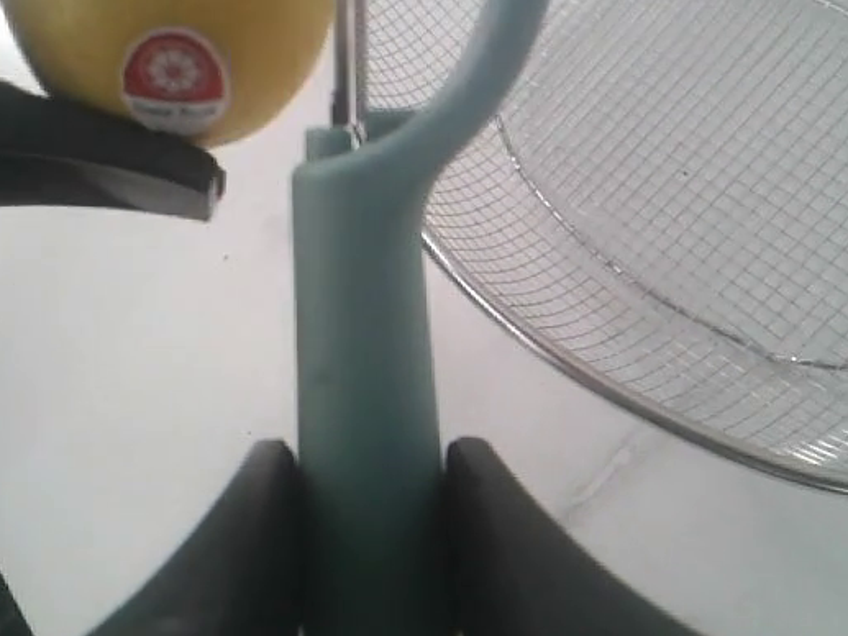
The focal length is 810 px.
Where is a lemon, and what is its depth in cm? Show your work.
Position in the image: (166, 35)
Endpoints: (18, 45), (322, 45)
Span in the image = 322 - 18 = 304 px
Actual span ~ 4.6 cm
Distance from the camera = focal length * actual span / span in the image = 810 * 4.6 / 304 = 12.3 cm
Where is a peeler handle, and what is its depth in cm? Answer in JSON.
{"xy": [363, 420], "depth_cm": 10.4}
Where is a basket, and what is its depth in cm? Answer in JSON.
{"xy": [684, 323], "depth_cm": 28.9}
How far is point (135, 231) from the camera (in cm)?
41.8
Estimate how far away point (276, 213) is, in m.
0.381
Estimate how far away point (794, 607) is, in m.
0.256
